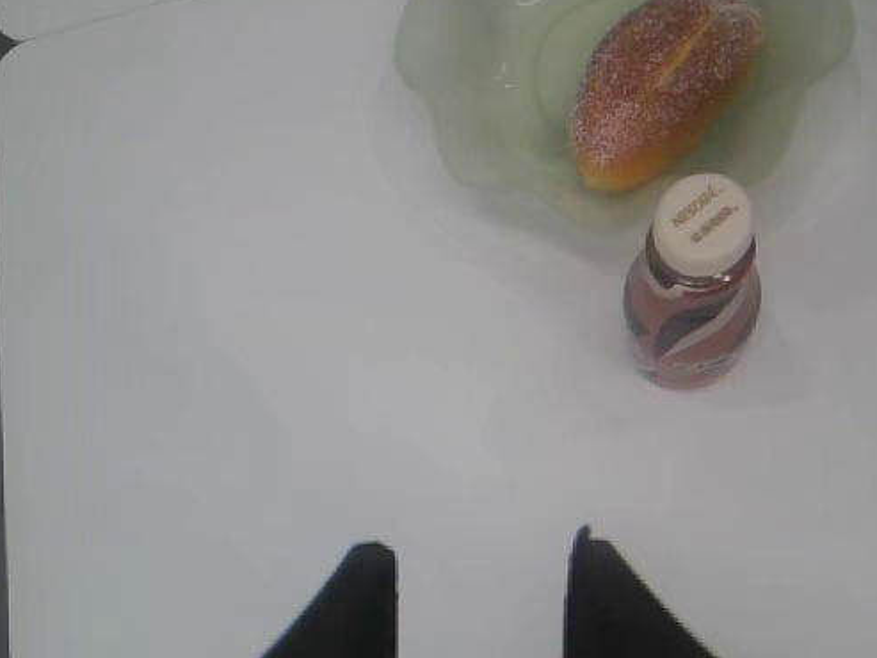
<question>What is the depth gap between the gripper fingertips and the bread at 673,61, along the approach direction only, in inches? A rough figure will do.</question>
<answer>Close to 13in.</answer>
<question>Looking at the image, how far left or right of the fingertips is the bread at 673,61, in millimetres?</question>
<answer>92mm right.</answer>
